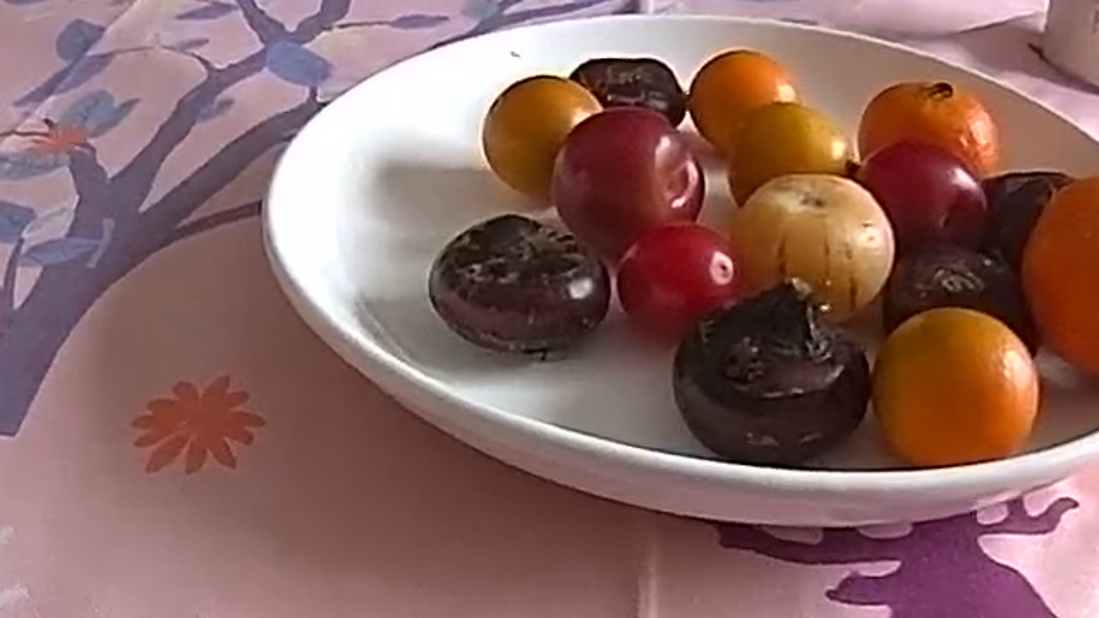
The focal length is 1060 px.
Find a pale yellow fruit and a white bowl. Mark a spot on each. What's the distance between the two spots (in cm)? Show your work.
Pale yellow fruit: pixel (816, 241), depth: about 23.6 cm
White bowl: pixel (375, 212), depth: about 29.8 cm
Gap in the image plane: about 11.1 cm
Depth gap = 29.8 - 23.6 = 6.2 cm
Total distance = sqrt(gap in the image plane^2 + depth gap^2) = sqrt(11.1^2 + 6.2^2) = 12.7 cm
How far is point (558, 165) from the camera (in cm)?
27.3
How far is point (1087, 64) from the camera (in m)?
0.406
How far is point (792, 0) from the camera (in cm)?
46.7
